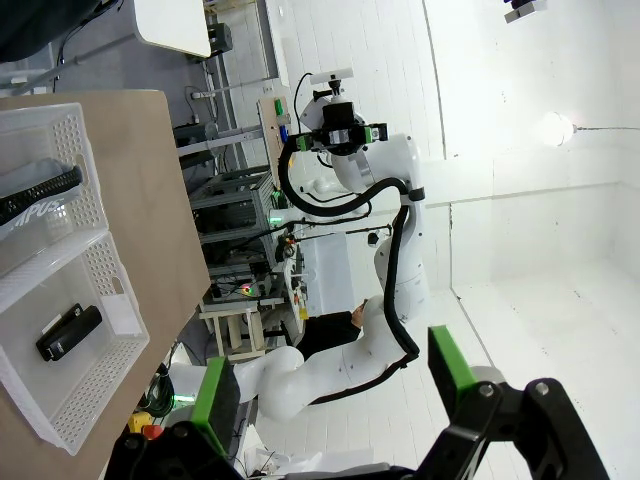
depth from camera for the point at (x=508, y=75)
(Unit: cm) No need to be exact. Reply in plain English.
From the viewpoint of this photo, the point at (x=508, y=75) is 373 cm away.

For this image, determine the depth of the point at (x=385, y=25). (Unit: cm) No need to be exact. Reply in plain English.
The estimated depth of the point at (x=385, y=25) from the camera is 370 cm.

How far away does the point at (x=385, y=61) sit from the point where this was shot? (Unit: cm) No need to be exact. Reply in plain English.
The z-distance from the camera to the point at (x=385, y=61) is 390 cm.

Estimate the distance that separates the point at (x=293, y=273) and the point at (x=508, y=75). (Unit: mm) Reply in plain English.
The actual distance between the point at (x=293, y=273) and the point at (x=508, y=75) is close to 3552 mm.

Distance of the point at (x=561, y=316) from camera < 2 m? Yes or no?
No.

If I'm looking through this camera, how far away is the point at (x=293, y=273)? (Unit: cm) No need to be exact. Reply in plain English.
The camera is separated from the point at (x=293, y=273) by 286 cm.

